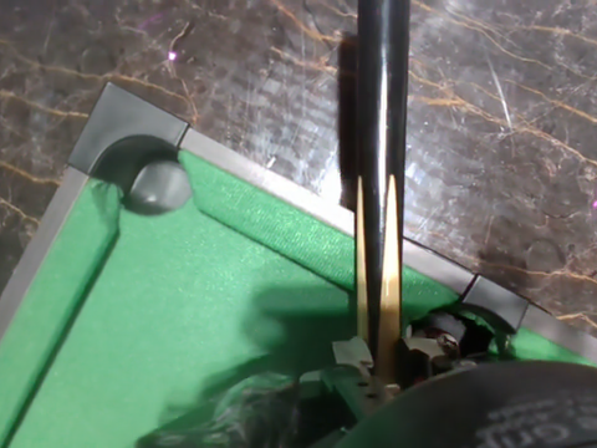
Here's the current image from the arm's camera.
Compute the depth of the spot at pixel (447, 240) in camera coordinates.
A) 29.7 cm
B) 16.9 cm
A
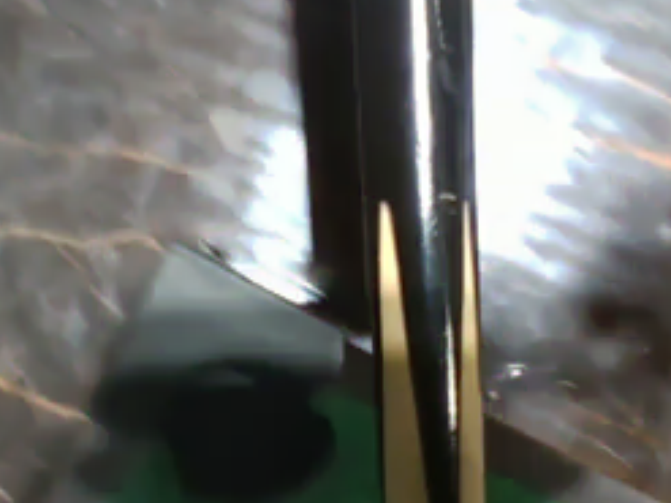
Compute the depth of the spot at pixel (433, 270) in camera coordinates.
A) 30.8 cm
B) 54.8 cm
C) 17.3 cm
C
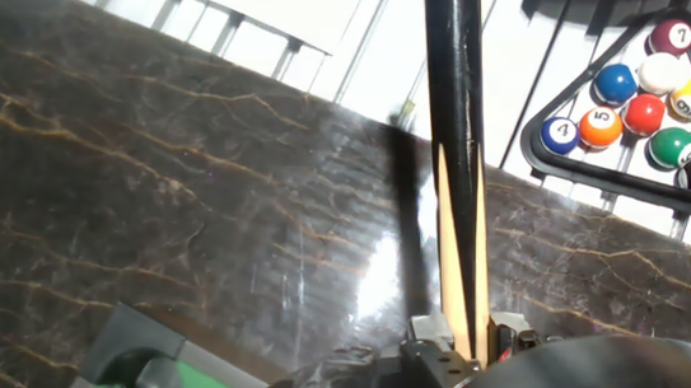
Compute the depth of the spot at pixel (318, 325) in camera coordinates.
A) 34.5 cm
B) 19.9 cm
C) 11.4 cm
A
